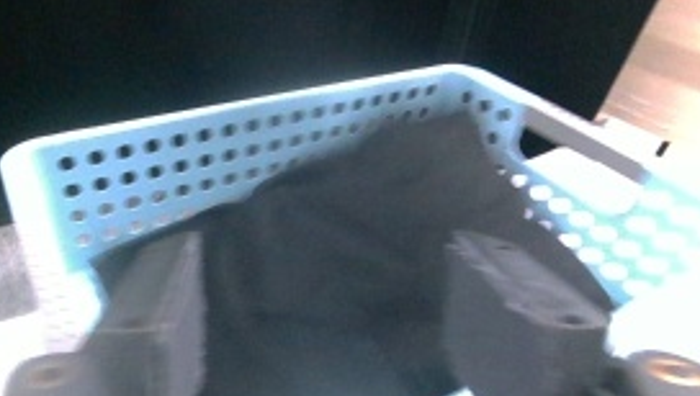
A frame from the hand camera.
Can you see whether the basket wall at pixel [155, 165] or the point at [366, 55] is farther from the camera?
The more distant is the point at [366, 55].
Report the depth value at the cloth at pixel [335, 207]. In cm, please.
About 33.5 cm from the camera.
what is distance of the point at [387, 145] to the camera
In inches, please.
About 14.5 in from the camera.
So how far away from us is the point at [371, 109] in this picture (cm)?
Close to 36.4 cm.
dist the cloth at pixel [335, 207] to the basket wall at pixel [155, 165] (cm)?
That's roughly 10.7 cm.
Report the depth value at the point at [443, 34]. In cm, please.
Maybe 120.9 cm.
